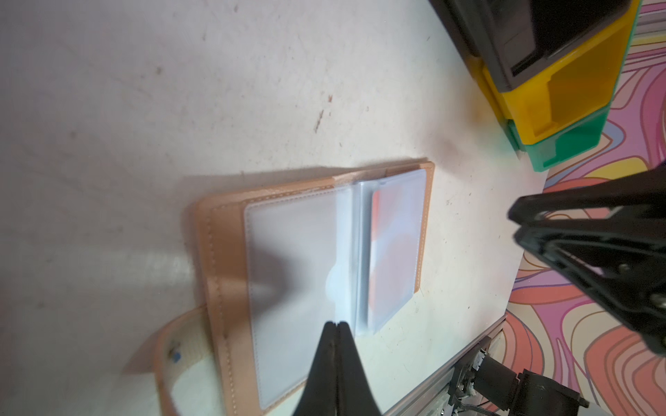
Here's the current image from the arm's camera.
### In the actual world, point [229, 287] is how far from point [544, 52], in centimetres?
22.4 cm.

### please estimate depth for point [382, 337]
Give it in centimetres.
19.1 cm.

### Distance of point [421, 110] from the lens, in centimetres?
15.3 cm.

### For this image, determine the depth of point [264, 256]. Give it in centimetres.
9.5 cm.

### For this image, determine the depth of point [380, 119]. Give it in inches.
5.0 in.

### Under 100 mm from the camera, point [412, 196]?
No.

